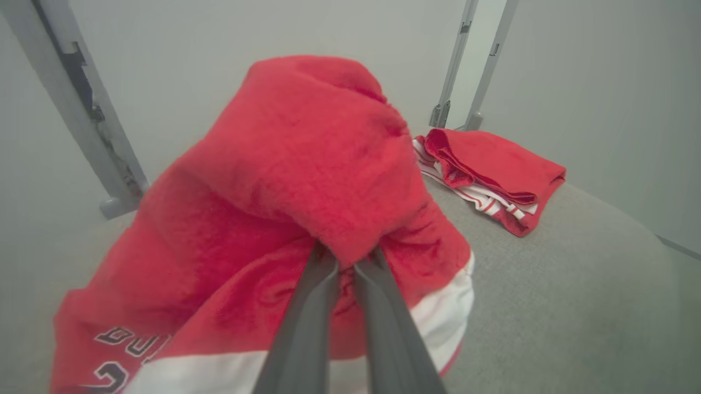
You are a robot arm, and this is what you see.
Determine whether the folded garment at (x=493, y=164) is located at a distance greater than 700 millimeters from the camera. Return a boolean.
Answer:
False
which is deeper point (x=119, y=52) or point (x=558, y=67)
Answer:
Point (x=558, y=67)
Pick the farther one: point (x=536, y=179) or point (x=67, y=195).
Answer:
Point (x=67, y=195)
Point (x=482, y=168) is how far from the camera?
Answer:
About 353 millimeters
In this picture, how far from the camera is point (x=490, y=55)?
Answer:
About 848 millimeters
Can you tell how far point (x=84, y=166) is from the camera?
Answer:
About 455 millimeters
